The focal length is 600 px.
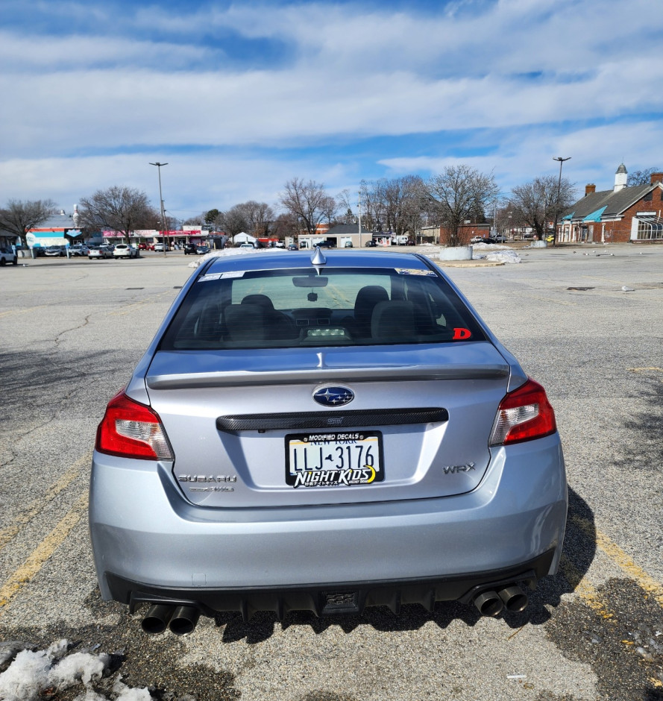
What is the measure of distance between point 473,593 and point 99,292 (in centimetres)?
2068

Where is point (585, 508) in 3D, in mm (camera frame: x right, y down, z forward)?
(1563, 970, 3705)

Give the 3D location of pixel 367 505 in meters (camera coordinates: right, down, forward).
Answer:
(0.13, 0.55, 2.15)

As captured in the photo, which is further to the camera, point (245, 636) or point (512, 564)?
point (245, 636)

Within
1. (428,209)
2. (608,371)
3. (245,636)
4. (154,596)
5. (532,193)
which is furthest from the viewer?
(532,193)

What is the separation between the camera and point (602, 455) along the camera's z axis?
455cm

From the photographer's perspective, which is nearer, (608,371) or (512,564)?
(512,564)

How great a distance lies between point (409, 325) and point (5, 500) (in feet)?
9.69

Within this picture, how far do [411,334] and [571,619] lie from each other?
1.44m

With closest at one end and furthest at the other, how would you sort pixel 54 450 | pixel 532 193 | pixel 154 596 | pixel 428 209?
pixel 154 596, pixel 54 450, pixel 428 209, pixel 532 193

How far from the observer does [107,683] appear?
229cm

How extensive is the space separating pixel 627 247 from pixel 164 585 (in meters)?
64.7

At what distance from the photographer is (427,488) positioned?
7.11 ft

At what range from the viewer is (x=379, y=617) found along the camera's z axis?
8.90ft

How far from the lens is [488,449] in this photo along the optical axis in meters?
2.22

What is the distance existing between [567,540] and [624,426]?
89.7 inches

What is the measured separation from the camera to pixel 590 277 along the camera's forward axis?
76.9 feet

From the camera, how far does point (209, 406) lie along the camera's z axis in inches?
83.9

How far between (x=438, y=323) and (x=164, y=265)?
48579 mm

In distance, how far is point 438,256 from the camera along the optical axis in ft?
149

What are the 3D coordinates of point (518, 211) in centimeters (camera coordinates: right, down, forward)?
(2226, -1654, 7169)

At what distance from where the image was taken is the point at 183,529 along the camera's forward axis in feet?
6.81

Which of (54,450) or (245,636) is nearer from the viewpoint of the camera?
(245,636)
